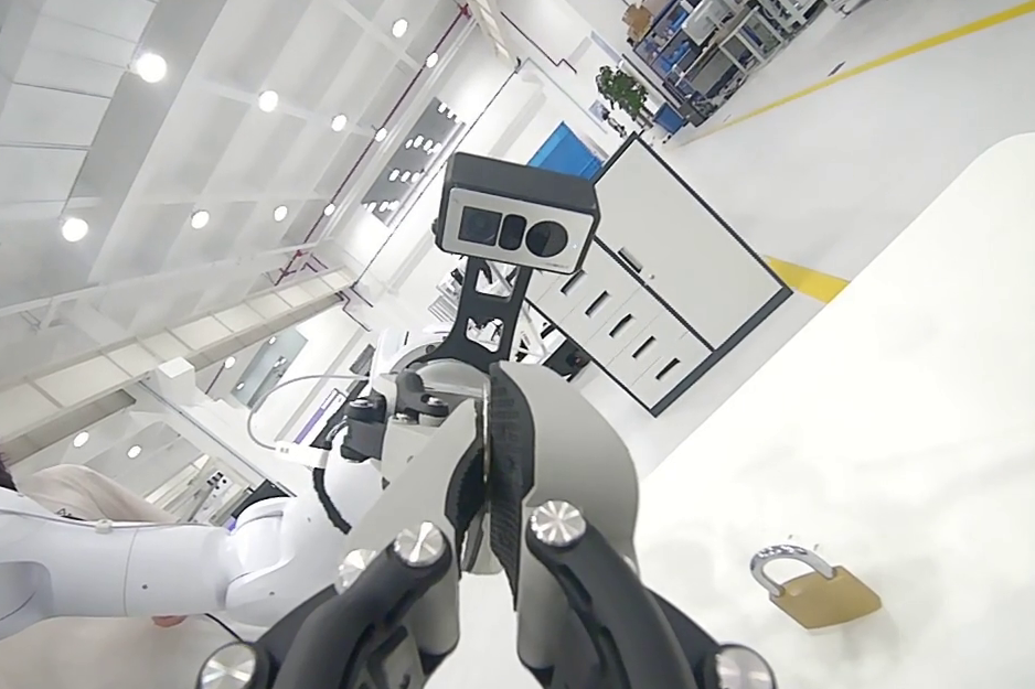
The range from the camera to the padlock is 27.3 centimetres.
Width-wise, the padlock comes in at 5.5 centimetres.
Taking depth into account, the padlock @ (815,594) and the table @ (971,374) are 15.8 centimetres apart.
